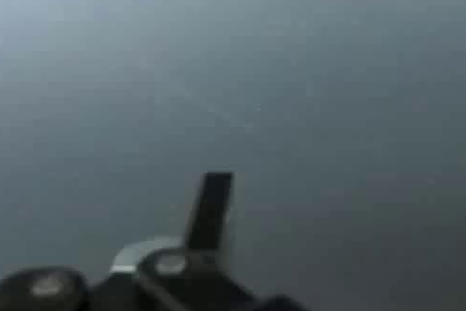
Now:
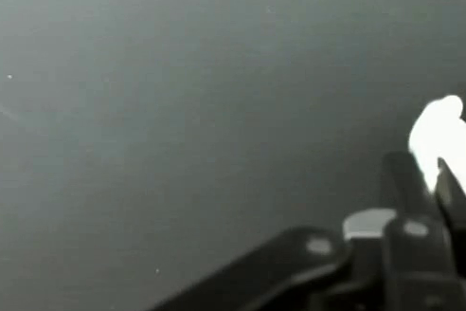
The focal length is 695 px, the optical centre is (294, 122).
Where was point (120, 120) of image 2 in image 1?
[324, 134]
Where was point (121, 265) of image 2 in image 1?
[315, 228]
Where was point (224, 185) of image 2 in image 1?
[386, 175]
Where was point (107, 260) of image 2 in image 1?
[306, 225]
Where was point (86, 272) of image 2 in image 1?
[292, 233]
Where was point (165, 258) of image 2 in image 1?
[344, 223]
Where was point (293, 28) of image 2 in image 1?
[433, 78]
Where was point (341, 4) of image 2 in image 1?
[463, 63]
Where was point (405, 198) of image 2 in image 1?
on the gripper
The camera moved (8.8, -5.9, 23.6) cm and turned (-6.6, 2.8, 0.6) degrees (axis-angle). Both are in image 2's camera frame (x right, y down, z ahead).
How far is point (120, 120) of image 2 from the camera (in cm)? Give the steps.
Same point in image 1: (324, 134)
Lens distortion: small
With the camera's turn undone = (324, 134) rotated by (6.6, -2.8, -0.6) degrees = (290, 54)
Disparity in x = 290 - 120 = 170 px
Pixels from centre = 290 - 294 = -4 px
Depth = (focal length * move right - pixels from centre * move ahead) / disparity = (695 * 8.8 - (-4) * 23.6) / 170 = (6116 - (-94.4)) / 170 = 6210.4 / 170 = 36.5 cm
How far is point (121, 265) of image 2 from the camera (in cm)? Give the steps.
Same point in image 1: (315, 228)
Lens distortion: small
With the camera's turn undone = (315, 228) rotated by (6.6, -2.8, -0.6) degrees = (282, 147)
Disparity in x = 282 - 121 = 161 px
Pixels from centre = 282 - 294 = -12 px
Depth = (focal length * move right - pixels from centre * move ahead) / disparity = (695 * 8.8 - (-12) * 23.6) / 161 = (6116 - (-283.2)) / 161 = 6399.2 / 161 = 39.7 cm
